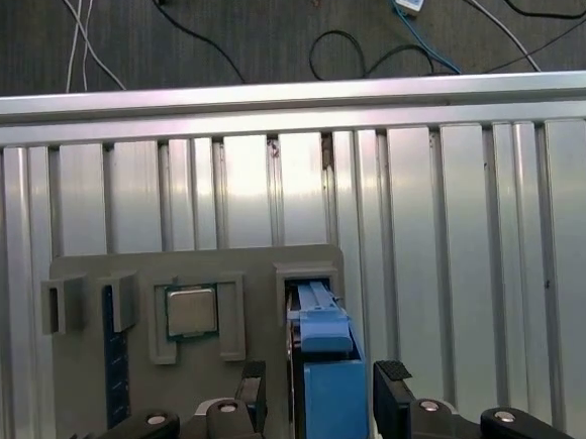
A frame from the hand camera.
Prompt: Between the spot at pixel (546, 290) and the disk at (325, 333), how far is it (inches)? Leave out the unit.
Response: 9.7

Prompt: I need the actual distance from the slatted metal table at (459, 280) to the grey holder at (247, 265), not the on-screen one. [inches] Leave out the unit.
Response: 6.1

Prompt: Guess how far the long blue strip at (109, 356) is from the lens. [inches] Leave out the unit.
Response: 10.1

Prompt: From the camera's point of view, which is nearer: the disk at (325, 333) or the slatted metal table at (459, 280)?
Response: disk

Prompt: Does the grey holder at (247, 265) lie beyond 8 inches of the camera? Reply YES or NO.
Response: YES

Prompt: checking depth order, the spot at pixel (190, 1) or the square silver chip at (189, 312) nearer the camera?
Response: square silver chip at (189, 312)

